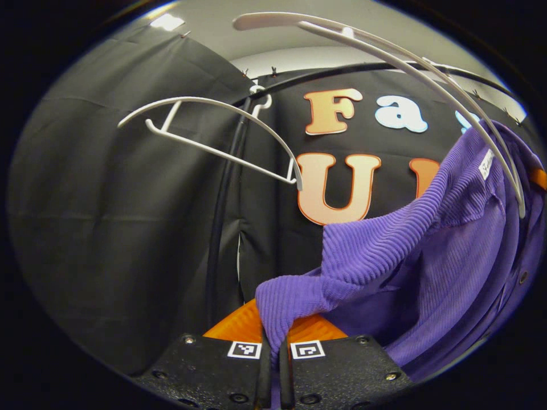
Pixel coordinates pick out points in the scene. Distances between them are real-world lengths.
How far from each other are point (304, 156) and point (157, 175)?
53.1 cm

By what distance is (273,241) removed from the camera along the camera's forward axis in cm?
73.4

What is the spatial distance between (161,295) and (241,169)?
2.181 ft

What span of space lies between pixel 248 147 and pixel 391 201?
0.66 metres

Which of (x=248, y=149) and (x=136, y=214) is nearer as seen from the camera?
(x=136, y=214)

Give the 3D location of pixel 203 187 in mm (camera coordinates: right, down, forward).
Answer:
(-249, -73, 610)

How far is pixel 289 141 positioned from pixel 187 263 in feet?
2.17

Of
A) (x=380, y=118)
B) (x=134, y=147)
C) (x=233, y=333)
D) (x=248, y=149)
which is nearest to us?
(x=233, y=333)

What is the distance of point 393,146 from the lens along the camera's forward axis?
52.3 cm

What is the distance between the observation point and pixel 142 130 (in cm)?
40.7

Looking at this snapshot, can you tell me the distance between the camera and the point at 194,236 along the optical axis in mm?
563

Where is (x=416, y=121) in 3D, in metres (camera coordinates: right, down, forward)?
(0.560, -0.382, 0.476)

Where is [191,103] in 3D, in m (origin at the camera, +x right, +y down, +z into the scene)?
(-0.321, -0.450, 0.557)

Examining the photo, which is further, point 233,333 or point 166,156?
point 166,156

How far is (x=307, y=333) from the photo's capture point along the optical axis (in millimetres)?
80

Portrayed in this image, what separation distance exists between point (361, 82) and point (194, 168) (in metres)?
0.87

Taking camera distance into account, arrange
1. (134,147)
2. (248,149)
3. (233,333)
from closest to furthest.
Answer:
1. (233,333)
2. (134,147)
3. (248,149)

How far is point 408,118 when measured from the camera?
493mm

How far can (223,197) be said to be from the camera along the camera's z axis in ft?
0.89

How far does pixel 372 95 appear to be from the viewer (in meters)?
0.57

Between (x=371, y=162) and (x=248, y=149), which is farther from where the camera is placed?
(x=248, y=149)

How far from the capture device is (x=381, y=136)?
1.798 ft

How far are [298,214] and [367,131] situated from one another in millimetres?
461
